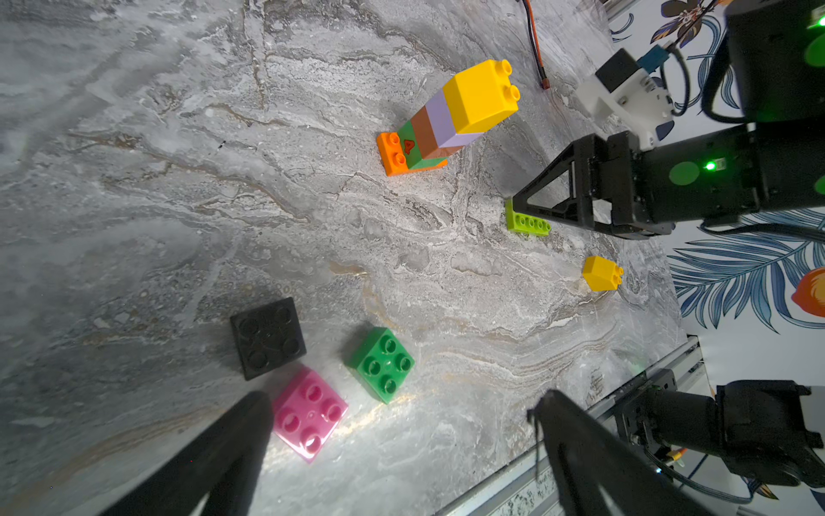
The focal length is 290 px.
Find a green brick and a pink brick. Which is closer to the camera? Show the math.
Green brick: pixel (382, 362), depth ≈ 18.6 cm
Pink brick: pixel (307, 409), depth ≈ 15.9 cm
Compare the depths: 15.9 < 18.6
Answer: pink brick
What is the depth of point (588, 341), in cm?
35.7
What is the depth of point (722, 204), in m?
0.20
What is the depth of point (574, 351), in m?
0.34
